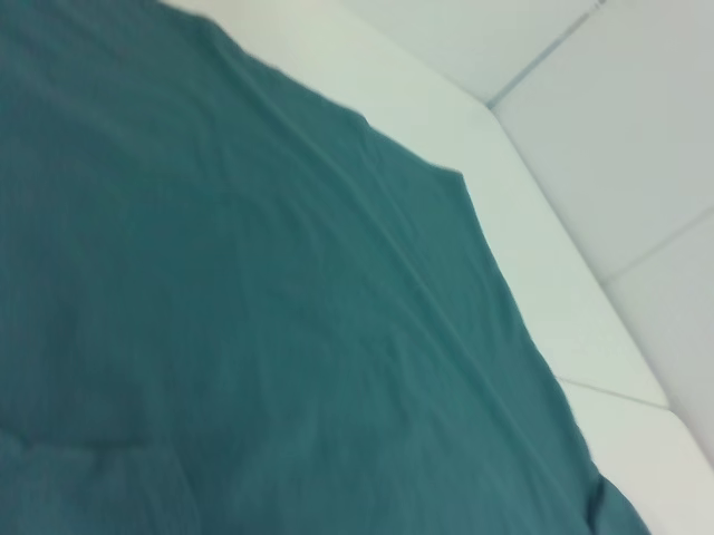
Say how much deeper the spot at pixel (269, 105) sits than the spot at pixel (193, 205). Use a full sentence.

Relative to the camera, the spot at pixel (269, 105) is deeper than the spot at pixel (193, 205) by 14.9 cm.

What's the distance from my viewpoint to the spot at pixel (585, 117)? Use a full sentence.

The depth of the spot at pixel (585, 117) is 102.2 cm.

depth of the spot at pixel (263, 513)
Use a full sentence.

Relative to the camera, the spot at pixel (263, 513) sits at a depth of 30.1 cm.

